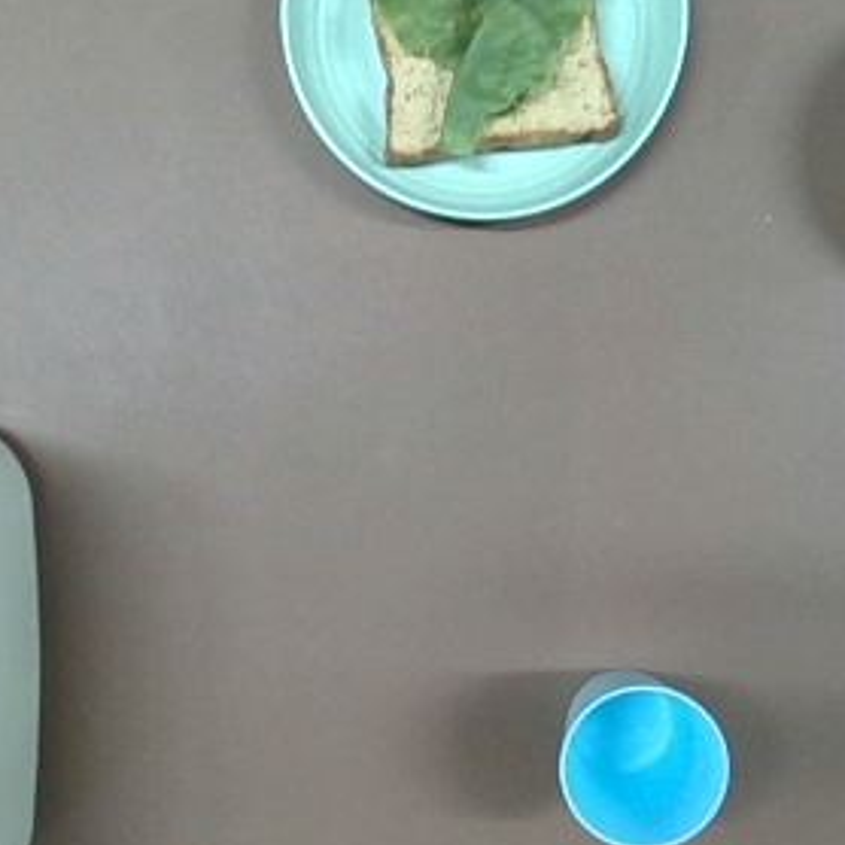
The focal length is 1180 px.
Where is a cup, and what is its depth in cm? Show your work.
Location: (642, 758)
Edges: (560, 761), (727, 761)
Apparent size = 727 - 560 = 167 px
True size ≈ 8.7 cm
Depth = focal length · true size / apparent size = 1180 · 8.7 / 167 = 61.5 cm
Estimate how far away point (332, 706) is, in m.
0.623
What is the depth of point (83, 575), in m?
0.619
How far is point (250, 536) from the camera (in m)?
0.618
